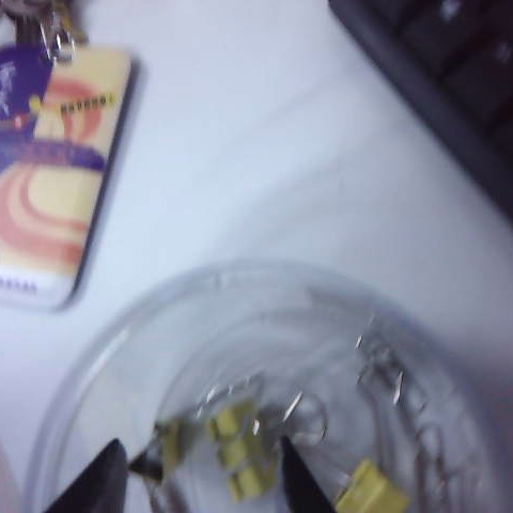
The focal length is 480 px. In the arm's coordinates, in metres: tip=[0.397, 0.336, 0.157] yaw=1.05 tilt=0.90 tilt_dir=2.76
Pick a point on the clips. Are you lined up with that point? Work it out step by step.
Clips: at (242, 454)
Going straight down, the gripper lands at: (255, 438)
Offset right in the picture ~ -0.003 m
Offset up in the picture ~ -0.004 m
Picture right, in the arm's axes = (cos(yaw), sin(yaw)) = (cos(1.05), sin(1.05)) = (0.498, 0.867)
Picture up, in the arm's axes = (-sin(yaw), cos(yaw)) = (-0.867, 0.498)
Move = offset right * picture right + offset up * picture up = -0.003 * (0.498, 0.867) + (-0.004) * (-0.867, 0.498) = (0.002, -0.005) m
Target = tip + move = (0.397, 0.336) + (0.002, -0.005) = (0.399, 0.331) m
Length of the move = sqrt(0.002**2 + (-0.005)**2) = 0.005 m
Lined up (within 0.02 m)? 0.005 < 0.02, so yes
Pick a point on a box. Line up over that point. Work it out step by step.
Box: at (117, 342)
Going straight down, the gripper lands at: (255, 438)
Offset right in the picture ~ -0.054 m
Offset up in the picture ~ 0.031 m
Picture right, in the arm's axes = (cos(yaw), sin(yaw)) = (cos(1.05), sin(1.05)) = (0.498, 0.867)
Picture up, in the arm's axes = (-sin(yaw), cos(yaw)) = (-0.867, 0.498)
Move = offset right * picture right + offset up * picture up = -0.054 * (0.498, 0.867) + 0.031 * (-0.867, 0.498) = (-0.054, -0.031) m
Target = tip + move = (0.397, 0.336) + (-0.054, -0.031) = (0.343, 0.305) m
Length of the move = sqrt((-0.054)**2 + (-0.031)**2) = 0.062 m
Lined up before the move (within 0.02 m)? 0.062 >= 0.02, so no
